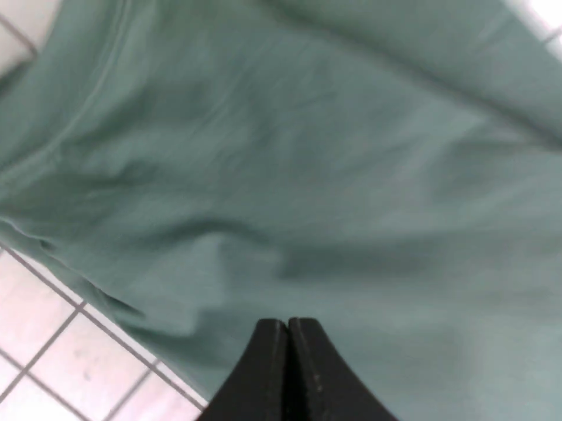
- distance from camera to the spot at 191,164, in m?
- ~0.245 meters.
- How far from the camera would you say the spot at 126,379 is, in m?
- ~0.266 meters.
- Measure the straight-line distance from the spot at 126,379 to the spot at 133,252. (in m)
- ~0.070 meters.
- Please tell me the depth of the spot at 201,164 as seen from the camera. (in m)
- ~0.245 meters.
- What's the camera depth reading for the spot at 424,286, in m?
- ~0.245 meters.
- What depth would a depth sensor at the camera report for the spot at 201,155, in m?
- ~0.244 meters.
- Distance, the spot at 201,155 to the spot at 191,164, in m?
- ~0.006 meters.
- Estimate how far from the lens the spot at 133,252 is. (in m)
- ~0.244 meters.
